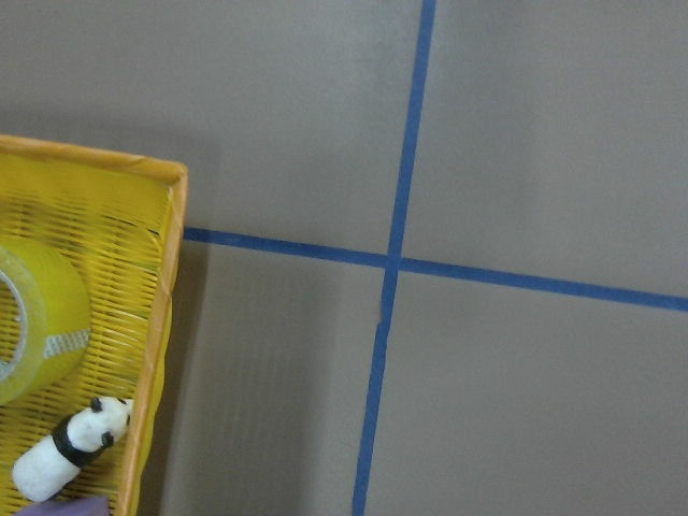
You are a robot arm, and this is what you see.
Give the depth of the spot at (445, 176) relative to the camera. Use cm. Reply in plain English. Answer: 37.0 cm from the camera.
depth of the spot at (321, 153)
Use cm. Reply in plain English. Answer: 37.5 cm.
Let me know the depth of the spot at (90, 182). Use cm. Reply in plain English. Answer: Roughly 33.4 cm from the viewpoint.
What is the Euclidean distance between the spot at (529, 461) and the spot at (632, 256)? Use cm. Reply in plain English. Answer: That's roughly 16.7 cm.
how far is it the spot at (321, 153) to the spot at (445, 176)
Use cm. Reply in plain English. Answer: Around 9.4 cm.
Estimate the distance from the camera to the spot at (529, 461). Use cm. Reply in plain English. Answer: I'd estimate 36.0 cm.
